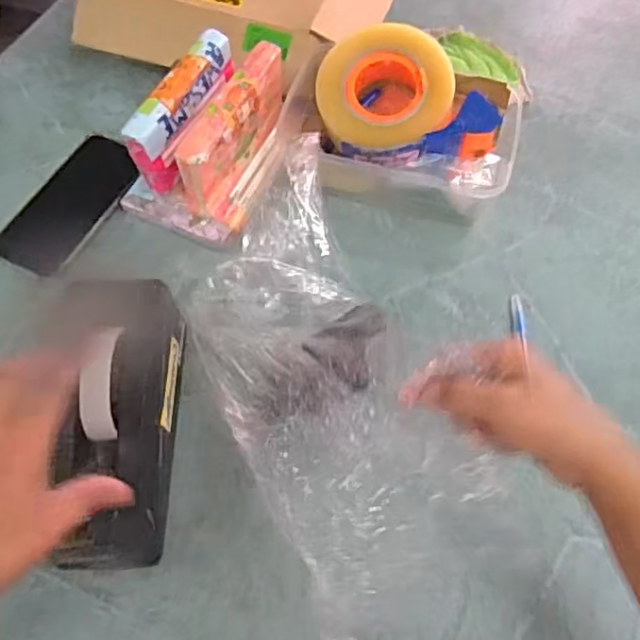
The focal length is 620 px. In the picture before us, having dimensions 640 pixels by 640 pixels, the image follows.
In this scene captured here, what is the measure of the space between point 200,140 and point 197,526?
0.319 meters

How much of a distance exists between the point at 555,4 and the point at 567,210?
1.073 feet

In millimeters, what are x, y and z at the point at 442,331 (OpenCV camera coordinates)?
(114, 10, 568)

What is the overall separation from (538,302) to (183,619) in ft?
1.320

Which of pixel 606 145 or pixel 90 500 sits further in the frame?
pixel 606 145

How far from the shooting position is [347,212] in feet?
2.026

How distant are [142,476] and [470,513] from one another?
25.5 cm

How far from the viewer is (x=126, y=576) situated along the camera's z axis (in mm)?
497

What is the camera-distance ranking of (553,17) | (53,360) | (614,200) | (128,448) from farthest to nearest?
(553,17) → (614,200) → (128,448) → (53,360)

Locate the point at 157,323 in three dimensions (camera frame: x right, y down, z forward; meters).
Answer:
(-0.125, 0.001, 0.490)

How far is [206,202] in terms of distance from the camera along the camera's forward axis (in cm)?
60.0

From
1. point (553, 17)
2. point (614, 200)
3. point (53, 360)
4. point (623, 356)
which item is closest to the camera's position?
point (53, 360)

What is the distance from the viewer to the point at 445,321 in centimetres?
57.3

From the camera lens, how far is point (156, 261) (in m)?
0.629

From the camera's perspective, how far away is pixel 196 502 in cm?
51.3

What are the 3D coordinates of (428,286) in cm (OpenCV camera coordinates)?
(10.5, -3.4, 59.1)

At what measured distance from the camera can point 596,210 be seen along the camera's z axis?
622 mm

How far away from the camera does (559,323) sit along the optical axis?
1.877ft

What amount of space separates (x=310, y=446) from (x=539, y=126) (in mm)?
488

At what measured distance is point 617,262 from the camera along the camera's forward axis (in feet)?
1.953

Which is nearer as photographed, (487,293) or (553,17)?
(487,293)

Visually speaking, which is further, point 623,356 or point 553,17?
point 553,17

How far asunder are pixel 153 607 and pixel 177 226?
329 mm
